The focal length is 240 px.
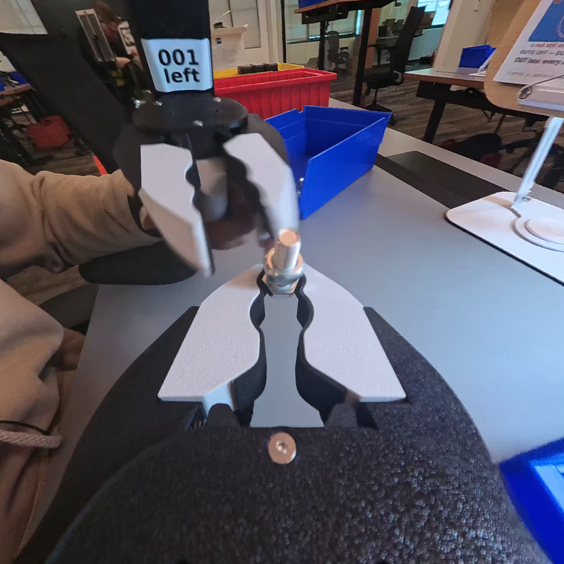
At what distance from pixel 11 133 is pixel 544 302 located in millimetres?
4867

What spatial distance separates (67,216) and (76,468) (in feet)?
1.111

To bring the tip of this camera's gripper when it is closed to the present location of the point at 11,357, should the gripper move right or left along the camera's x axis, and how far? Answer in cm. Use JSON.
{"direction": "left", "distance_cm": 22.9}

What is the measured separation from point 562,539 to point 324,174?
40.2cm

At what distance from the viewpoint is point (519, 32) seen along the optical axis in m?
0.274

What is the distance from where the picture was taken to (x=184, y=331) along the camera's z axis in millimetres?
84

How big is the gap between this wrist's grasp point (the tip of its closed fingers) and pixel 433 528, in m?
0.119

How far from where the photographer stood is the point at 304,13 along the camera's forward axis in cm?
286.1

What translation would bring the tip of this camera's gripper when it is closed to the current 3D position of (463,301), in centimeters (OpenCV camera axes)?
(20.7, 3.0, 12.5)

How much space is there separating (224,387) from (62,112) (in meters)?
1.158

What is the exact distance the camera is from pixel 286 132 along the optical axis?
54.4 centimetres

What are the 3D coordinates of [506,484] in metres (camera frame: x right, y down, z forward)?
(0.155, 0.139, 0.163)

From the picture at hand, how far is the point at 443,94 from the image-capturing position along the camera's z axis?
1700 millimetres

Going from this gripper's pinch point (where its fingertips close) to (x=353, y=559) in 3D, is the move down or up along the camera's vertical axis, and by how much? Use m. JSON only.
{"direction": "down", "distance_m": 0.051}

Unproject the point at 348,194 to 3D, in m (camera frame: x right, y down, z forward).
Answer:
(0.130, -0.171, 0.461)

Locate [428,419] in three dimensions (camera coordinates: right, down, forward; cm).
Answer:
(3.6, 3.4, 5.8)

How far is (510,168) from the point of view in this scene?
6.732 feet

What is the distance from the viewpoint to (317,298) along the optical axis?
0.100 m

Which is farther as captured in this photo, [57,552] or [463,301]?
[463,301]

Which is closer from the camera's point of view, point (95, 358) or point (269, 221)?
point (269, 221)

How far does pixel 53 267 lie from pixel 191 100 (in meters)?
0.312

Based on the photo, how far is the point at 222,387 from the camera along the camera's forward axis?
0.215 ft

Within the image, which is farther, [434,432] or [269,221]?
[269,221]

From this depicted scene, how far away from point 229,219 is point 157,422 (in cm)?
15.4

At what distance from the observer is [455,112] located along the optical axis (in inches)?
137.71

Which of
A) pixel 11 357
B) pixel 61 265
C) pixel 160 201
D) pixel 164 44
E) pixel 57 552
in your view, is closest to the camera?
pixel 57 552

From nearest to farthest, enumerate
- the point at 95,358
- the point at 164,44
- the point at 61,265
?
the point at 164,44
the point at 95,358
the point at 61,265
